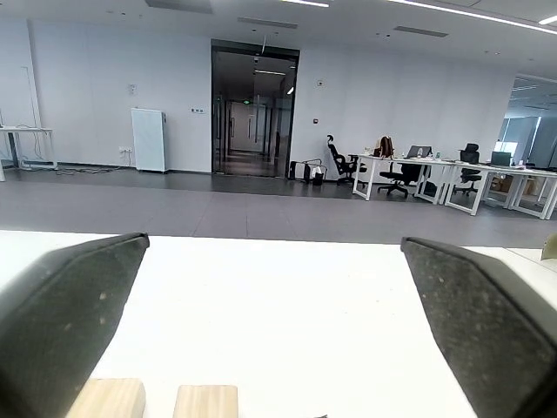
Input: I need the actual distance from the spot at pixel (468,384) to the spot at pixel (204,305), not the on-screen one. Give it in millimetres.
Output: 240 mm.
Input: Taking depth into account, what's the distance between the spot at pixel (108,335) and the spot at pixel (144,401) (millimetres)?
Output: 119 mm.
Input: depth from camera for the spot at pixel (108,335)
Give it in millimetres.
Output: 76 mm.
